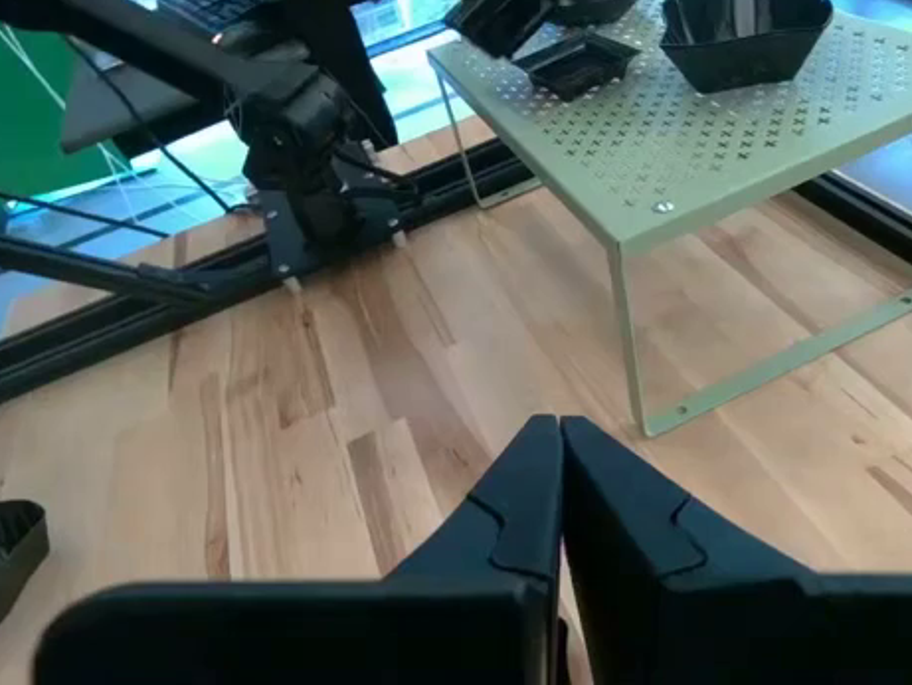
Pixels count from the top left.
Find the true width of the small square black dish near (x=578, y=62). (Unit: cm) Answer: ~6.2 centimeters.
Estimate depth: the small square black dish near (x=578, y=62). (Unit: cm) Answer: ~40.8 centimeters.
